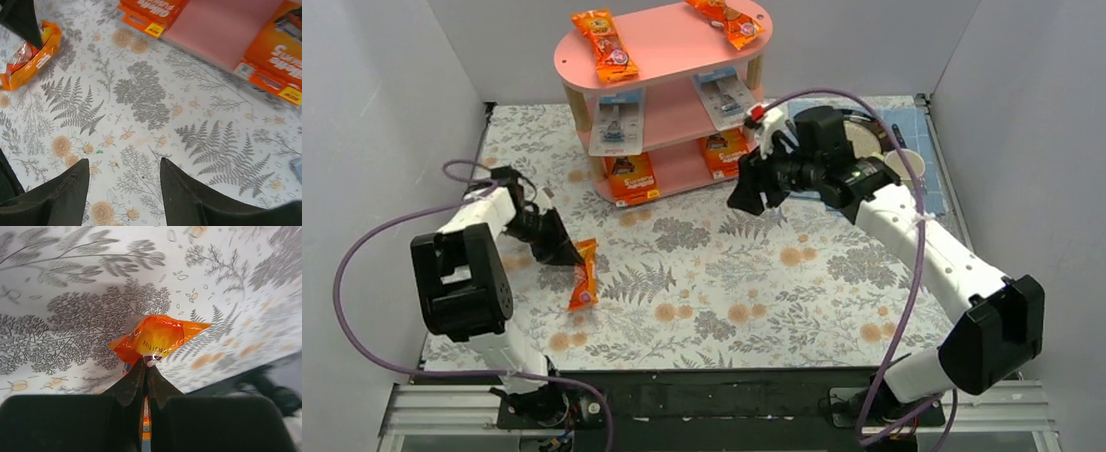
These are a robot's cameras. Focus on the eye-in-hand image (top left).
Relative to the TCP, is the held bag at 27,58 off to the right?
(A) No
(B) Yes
A
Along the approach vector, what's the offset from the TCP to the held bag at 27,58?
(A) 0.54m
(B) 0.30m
B
